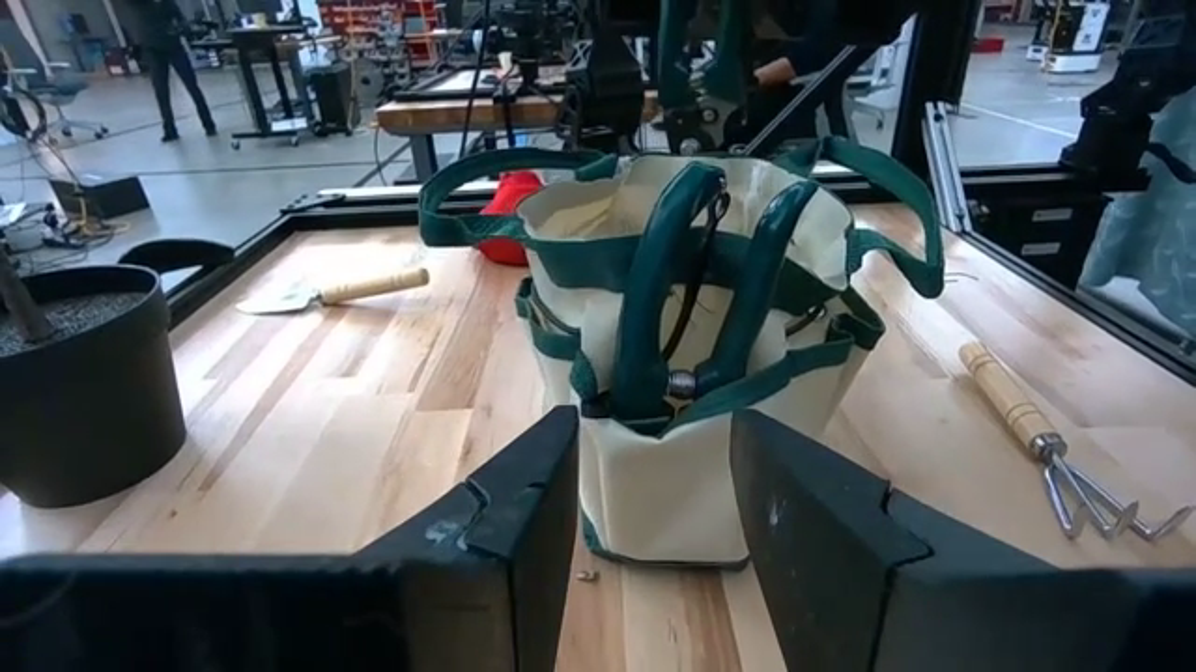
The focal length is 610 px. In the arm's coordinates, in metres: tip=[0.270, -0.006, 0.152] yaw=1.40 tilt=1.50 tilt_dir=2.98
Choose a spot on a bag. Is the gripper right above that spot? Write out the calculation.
Bag: pixel (692, 355)
Going straight down, the gripper lands: below the picture
Offset right in the picture ≈ 0.020 m
Offset up in the picture ≈ 0.102 m
Picture right, in the arm's axes = (cos(yaw), sin(yaw)) = (cos(1.40), sin(1.40)) = (0.170, 0.985)
Picture up, in the arm's axes = (-sin(yaw), cos(yaw)) = (-0.985, 0.170)
Move = offset right × picture right + offset up × picture up = 0.020 × (0.170, 0.985) + 0.102 × (-0.985, 0.170) = (-0.097, 0.037) m
New position = tip + move = (0.270, -0.006) + (-0.097, 0.037) = (0.173, 0.031) m
Length of the move = √((-0.097)² + 0.037²) = 0.104 m
Lined up (within 0.02 m)? 0.104 ≥ 0.02, so no
